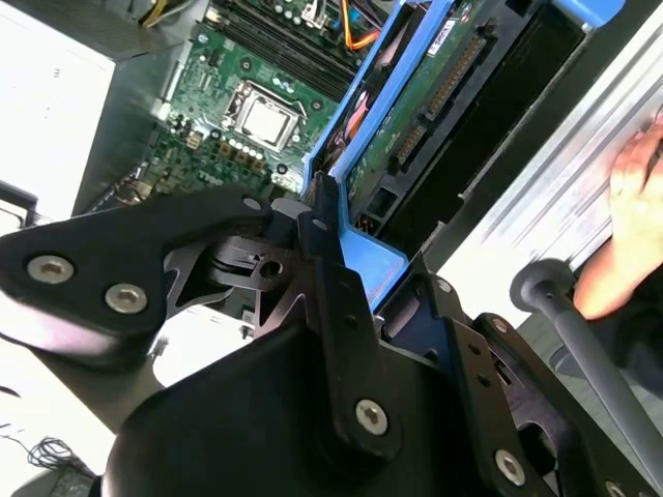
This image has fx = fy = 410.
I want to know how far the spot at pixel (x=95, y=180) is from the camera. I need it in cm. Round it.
32
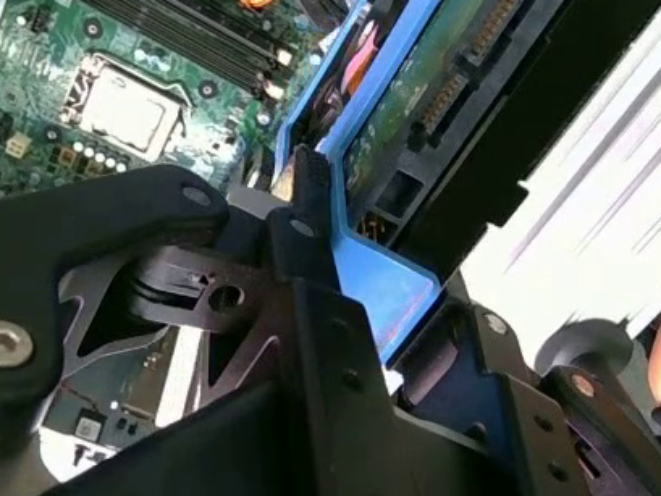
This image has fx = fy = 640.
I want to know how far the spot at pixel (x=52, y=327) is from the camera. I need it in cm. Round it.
7
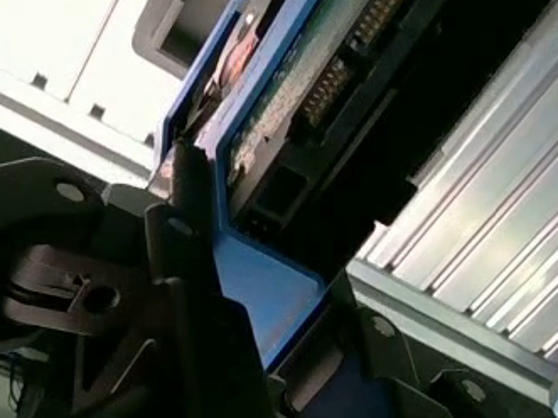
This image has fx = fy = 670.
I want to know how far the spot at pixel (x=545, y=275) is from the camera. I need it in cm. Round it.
52
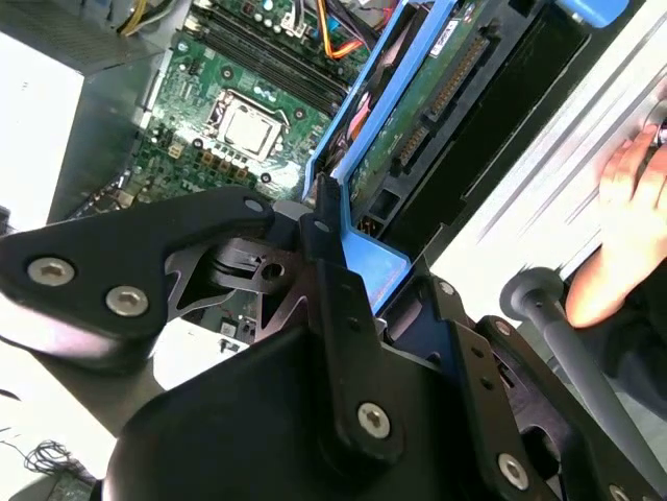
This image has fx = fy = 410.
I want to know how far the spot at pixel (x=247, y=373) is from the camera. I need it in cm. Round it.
7
